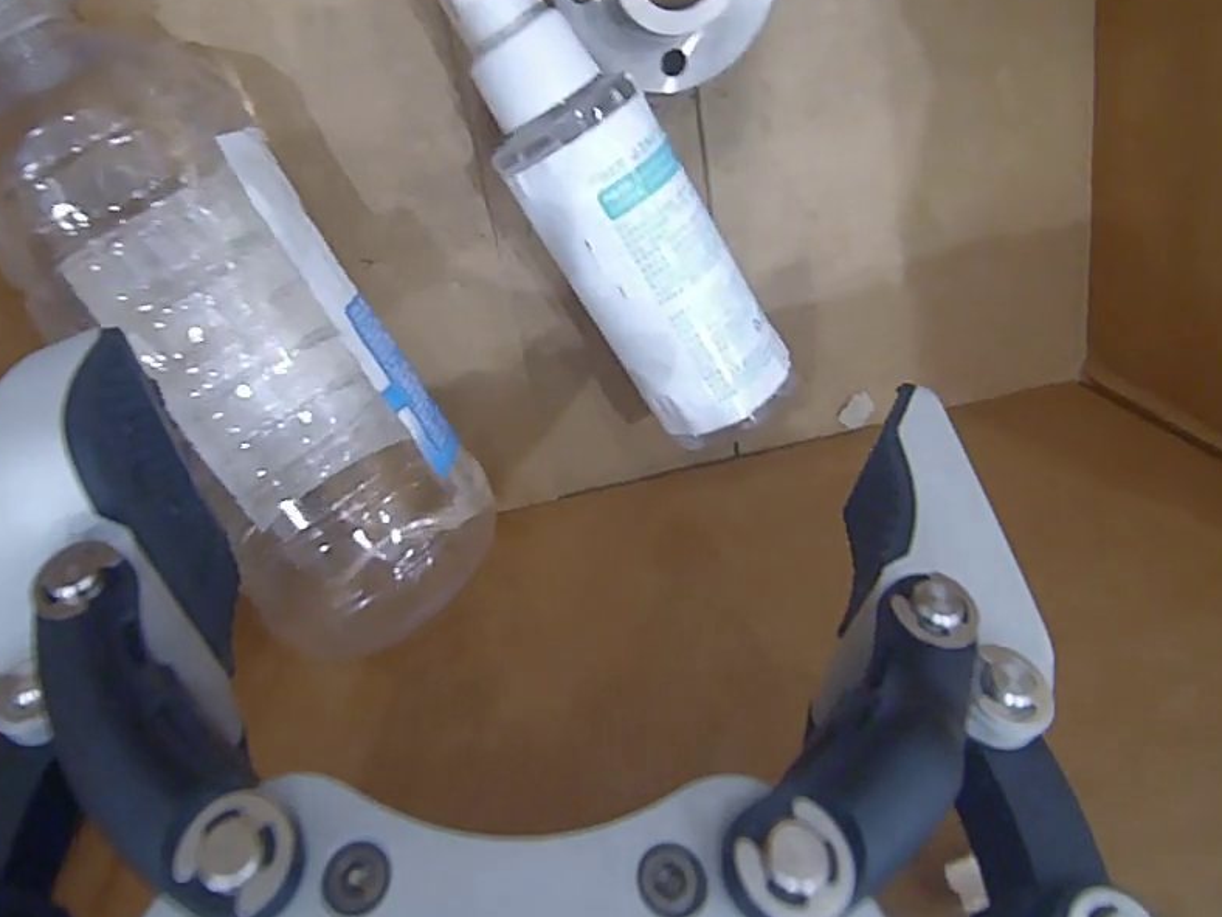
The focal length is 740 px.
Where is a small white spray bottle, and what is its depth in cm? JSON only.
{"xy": [591, 169], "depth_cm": 16.7}
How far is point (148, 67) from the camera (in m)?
0.147
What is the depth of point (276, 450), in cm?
15.7
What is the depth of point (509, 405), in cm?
22.5
